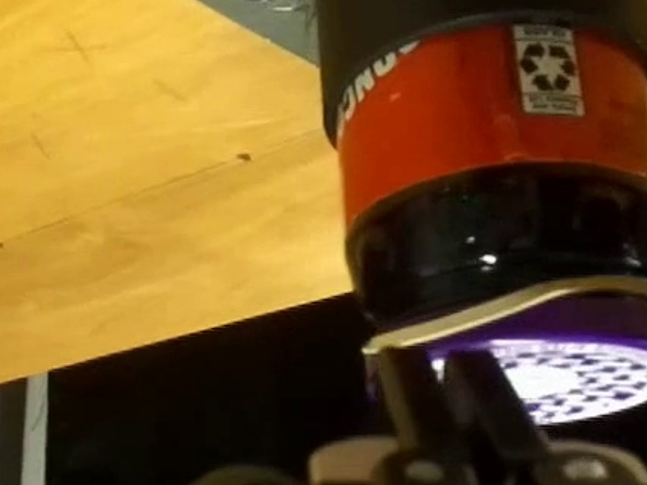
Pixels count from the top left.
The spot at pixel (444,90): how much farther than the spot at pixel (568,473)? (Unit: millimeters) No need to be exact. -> 109
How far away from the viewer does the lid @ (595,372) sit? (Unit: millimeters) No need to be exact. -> 237
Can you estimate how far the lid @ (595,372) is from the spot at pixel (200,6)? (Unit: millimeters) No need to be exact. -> 175
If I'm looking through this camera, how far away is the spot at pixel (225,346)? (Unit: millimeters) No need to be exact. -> 849
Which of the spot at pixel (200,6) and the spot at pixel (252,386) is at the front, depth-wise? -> spot at pixel (200,6)
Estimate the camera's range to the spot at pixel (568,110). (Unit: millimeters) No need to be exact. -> 237
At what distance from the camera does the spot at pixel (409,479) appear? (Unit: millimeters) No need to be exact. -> 126
